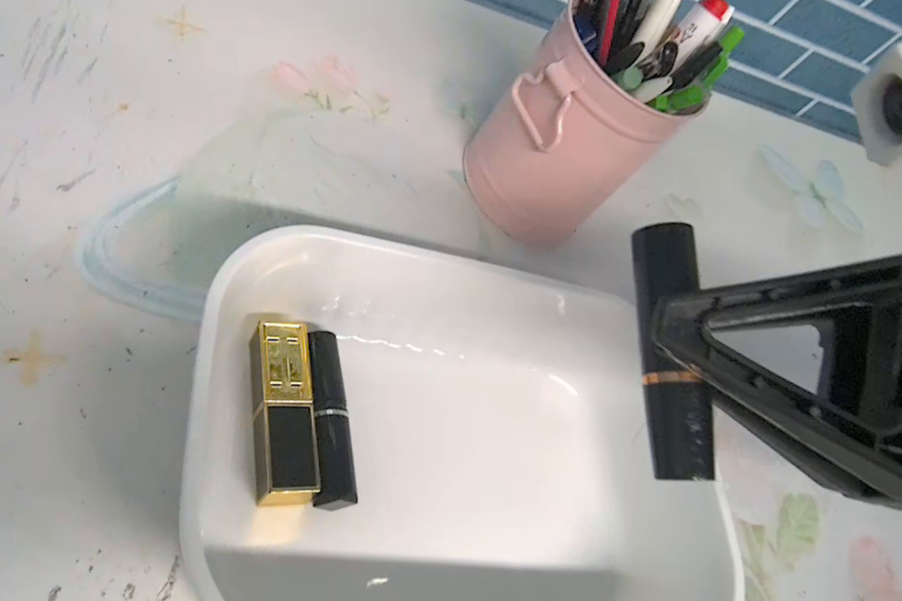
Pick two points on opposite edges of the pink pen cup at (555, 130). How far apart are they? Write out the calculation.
Actual size ≈ 8.3 cm
Edges: (511, 85), (613, 190)
Size in pixels = sqrt((613 - 511)^2 + (190 - 85)^2) = 146 px
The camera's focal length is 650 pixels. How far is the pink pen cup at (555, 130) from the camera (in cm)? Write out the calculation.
Distance = focal length * actual size / size in pixels = 650 * 8.3 / 146 = 37.0 cm
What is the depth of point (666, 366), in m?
0.200
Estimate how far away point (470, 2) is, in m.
0.515
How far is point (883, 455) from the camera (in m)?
0.159
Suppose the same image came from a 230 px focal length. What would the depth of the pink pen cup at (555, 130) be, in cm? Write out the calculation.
Distance = focal length * actual size / size in pixels = 230 * 8.3 / 146 = 13.1 cm
